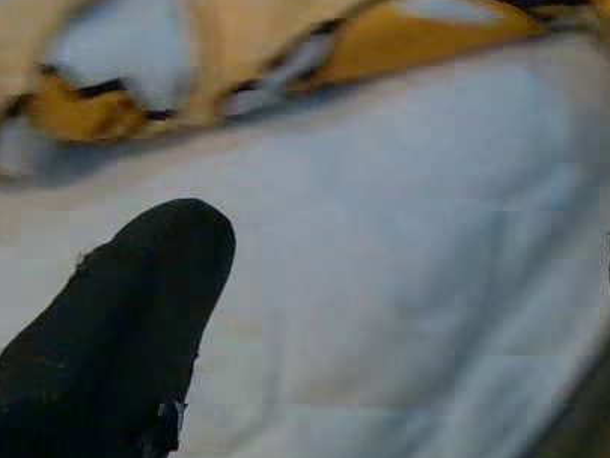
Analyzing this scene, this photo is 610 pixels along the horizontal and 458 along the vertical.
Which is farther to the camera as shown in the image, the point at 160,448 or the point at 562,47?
the point at 562,47

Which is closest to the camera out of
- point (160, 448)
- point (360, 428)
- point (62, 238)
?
point (160, 448)

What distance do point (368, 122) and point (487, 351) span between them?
0.445ft

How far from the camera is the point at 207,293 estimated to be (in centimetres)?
9.8

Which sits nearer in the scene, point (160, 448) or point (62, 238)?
point (160, 448)

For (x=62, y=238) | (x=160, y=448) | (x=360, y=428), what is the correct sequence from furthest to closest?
(x=62, y=238)
(x=360, y=428)
(x=160, y=448)

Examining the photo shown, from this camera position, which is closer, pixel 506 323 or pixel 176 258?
pixel 176 258

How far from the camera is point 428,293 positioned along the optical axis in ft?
0.985

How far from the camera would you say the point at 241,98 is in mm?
329

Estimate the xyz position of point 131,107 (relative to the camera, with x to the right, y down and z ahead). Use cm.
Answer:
(-8.9, -6.3, 32.4)

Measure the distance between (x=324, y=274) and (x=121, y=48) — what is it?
0.510ft

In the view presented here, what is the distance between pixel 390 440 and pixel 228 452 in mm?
76

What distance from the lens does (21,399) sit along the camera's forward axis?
6.1 cm

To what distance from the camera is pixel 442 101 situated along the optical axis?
1.061 feet

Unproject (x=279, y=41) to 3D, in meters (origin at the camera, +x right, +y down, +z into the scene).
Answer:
(-0.013, -0.097, 0.316)

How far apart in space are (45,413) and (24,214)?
0.329 meters

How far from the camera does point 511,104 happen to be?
1.047 feet

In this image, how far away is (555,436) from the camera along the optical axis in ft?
1.086

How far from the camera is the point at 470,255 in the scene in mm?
307

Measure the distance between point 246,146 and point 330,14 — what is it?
8.4cm

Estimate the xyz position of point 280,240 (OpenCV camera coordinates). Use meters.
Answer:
(-0.012, 0.006, 0.312)

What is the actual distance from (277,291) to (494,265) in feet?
0.365

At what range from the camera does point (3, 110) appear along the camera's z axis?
31.3 centimetres
